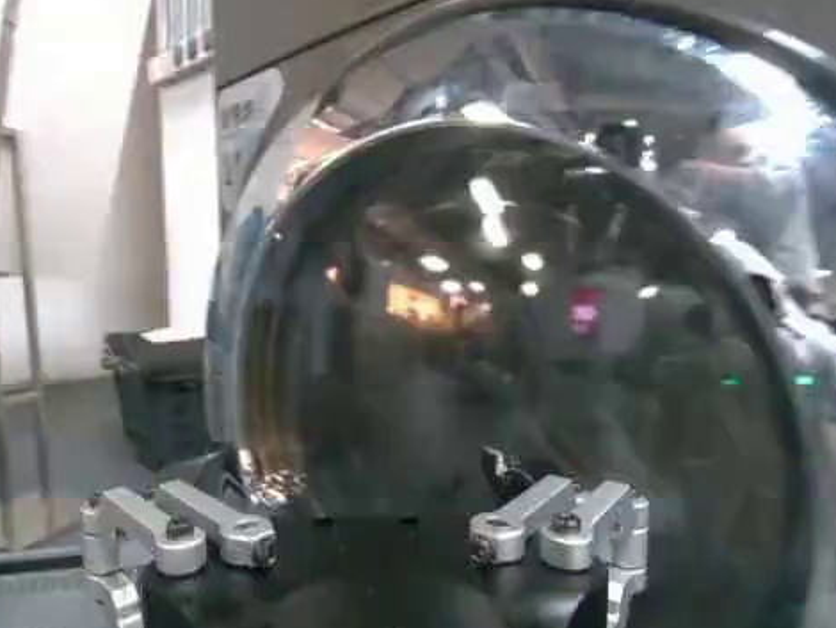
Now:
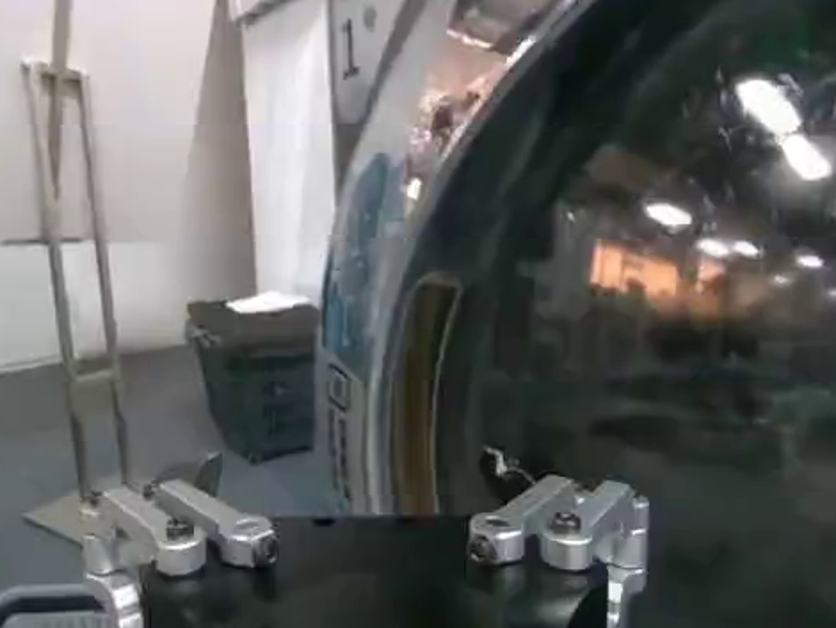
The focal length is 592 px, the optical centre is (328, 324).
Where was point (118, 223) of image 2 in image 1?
[45, 260]
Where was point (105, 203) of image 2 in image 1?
[33, 242]
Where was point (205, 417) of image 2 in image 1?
[119, 441]
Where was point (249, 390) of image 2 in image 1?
[162, 410]
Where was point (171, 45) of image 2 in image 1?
[96, 107]
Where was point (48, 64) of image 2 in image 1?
out of view
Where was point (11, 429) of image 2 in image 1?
out of view
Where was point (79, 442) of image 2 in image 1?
[2, 456]
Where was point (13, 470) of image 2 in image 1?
out of view
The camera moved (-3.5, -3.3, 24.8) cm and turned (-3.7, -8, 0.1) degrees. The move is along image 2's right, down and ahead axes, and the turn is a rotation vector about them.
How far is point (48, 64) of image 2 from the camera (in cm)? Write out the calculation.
In image 1: out of view, so can't triangulate
Depth by eye: about 121.5 cm
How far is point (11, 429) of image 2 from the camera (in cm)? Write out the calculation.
In image 1: out of view, so can't triangulate
Depth by eye: about 204.5 cm
